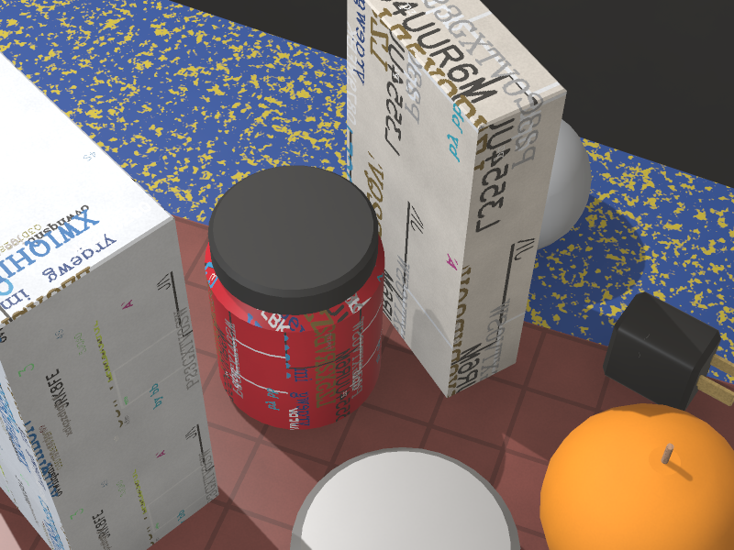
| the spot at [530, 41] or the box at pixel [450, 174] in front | the box at pixel [450, 174] |
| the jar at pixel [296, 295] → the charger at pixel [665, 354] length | 15.9 cm |
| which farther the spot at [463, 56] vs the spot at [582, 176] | the spot at [582, 176] |
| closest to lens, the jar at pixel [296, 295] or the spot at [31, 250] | the spot at [31, 250] |
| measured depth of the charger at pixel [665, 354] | 53.4 cm |
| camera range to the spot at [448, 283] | 50.8 cm |
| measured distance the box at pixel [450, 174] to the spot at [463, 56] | 4.2 cm |
